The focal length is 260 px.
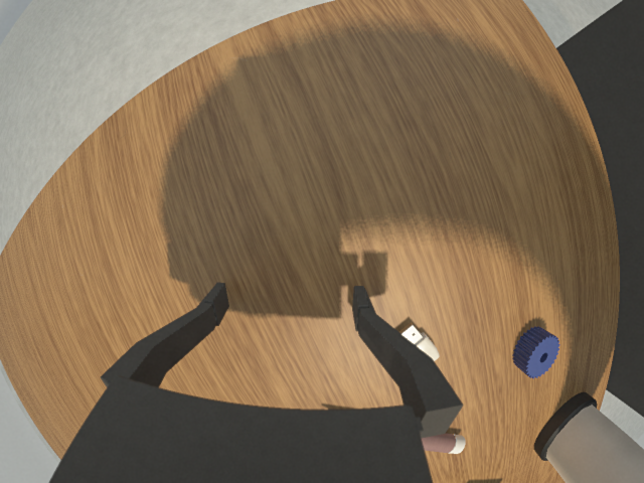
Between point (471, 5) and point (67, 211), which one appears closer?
point (471, 5)

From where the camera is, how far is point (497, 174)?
13.8 centimetres

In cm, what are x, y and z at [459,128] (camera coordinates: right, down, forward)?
(8.5, -7.0, 13.7)

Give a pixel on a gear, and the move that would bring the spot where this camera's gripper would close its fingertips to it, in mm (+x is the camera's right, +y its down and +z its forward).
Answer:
(533, 350), offset (165, 44, -17)

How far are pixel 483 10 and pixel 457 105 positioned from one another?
0.113 meters

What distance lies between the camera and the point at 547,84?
12.7cm

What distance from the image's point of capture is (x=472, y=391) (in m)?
0.152

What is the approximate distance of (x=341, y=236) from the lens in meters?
0.147

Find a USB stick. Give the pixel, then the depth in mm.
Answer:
(421, 340), 142 mm

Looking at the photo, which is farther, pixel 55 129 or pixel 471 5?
pixel 55 129

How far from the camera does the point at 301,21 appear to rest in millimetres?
134

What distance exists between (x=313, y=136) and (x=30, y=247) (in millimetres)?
334

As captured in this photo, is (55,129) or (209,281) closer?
(209,281)

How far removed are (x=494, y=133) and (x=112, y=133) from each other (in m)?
0.279

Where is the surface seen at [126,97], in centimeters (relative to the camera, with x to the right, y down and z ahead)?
(-82.3, -60.7, 76.4)

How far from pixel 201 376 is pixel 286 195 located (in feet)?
0.470

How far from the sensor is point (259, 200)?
147 millimetres

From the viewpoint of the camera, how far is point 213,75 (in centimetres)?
14.1

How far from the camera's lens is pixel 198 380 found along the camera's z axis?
161mm
